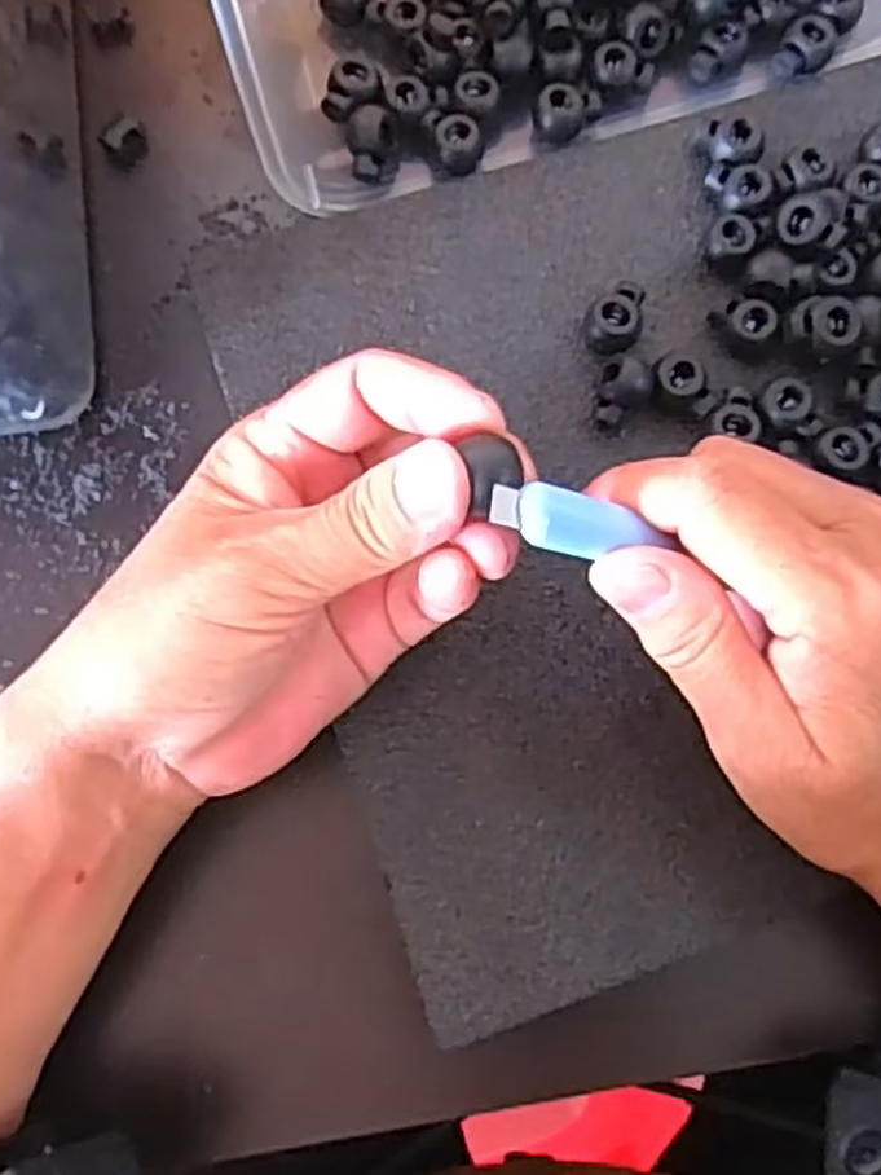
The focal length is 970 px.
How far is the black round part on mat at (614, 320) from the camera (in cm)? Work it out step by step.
Endpoints: (614, 287), (614, 354)
Actual size ≈ 2.1 cm
Size in the image = 354 - 287 = 67 px
Distance from the camera = focal length * actual size / size in the image = 970 * 2.1 / 67 = 30.4 cm
